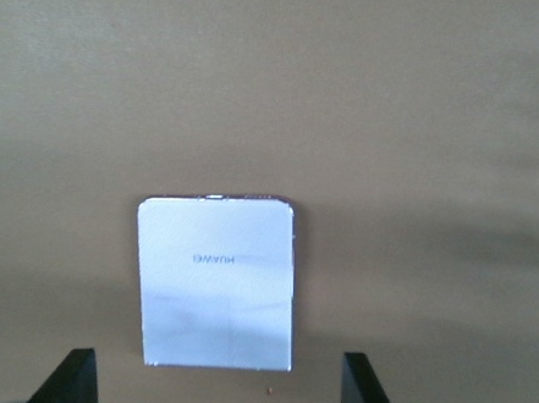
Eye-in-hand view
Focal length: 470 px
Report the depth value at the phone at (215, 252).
approximately 22.7 cm
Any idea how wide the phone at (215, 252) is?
approximately 7.4 cm
